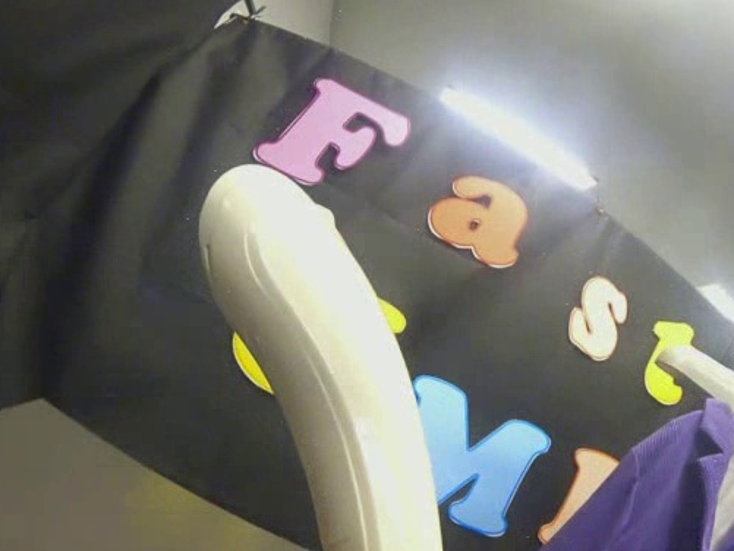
Q1. Depth to the steamer handle at (333,421), please.
A1. 10.5 cm.

Q2. Tell me the distance from the viewpoint to pixel (337,157).
A2. 95.0 cm.

Q3. Could you work out the distance between pixel (500,333) and pixel (270,289)?
A3. 88.6 cm.

